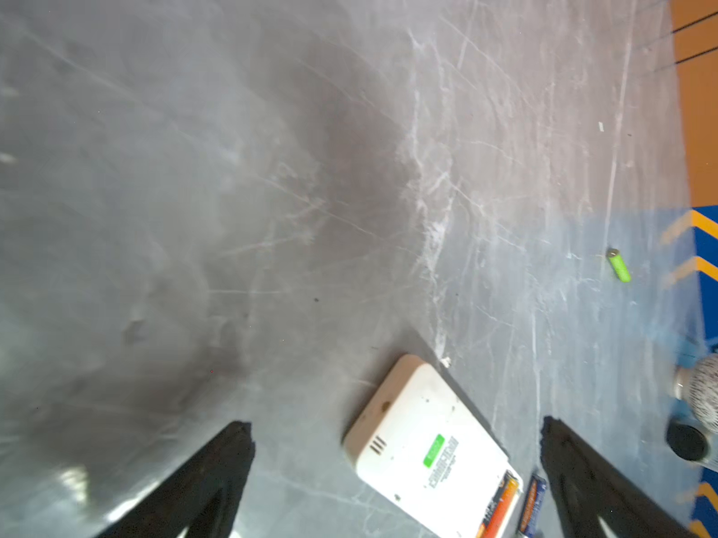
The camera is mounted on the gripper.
What forward distance along the approach axis separates the fingertips from the orange-red battery seen at (x=501, y=503)? Report lengths in cm.
=> Around 4.8 cm.
What left-right and up-down translation of the end effector aligns it with the green label, leaving depth alone? Report lengths in cm.
=> Right 1.9 cm, down 5.8 cm.
Check the distance from my fingertips to the bluish battery seen at (x=535, y=502). Report lengths in cm.
=> Around 21.0 cm.
